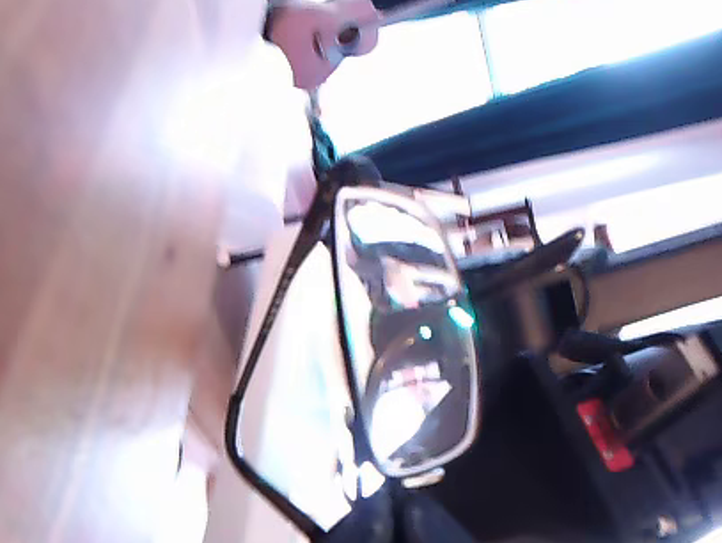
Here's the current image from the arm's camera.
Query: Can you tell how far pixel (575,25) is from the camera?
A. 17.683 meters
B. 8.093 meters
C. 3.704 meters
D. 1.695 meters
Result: C
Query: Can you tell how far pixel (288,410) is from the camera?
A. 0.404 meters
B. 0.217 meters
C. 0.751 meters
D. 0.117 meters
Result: A
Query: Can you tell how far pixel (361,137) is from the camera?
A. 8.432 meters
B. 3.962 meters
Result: B
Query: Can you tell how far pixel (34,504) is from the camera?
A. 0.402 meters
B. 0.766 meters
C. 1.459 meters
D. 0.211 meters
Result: D
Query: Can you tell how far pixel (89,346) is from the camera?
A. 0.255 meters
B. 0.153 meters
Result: A
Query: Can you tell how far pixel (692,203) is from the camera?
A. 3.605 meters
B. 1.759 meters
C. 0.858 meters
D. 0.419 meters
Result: A
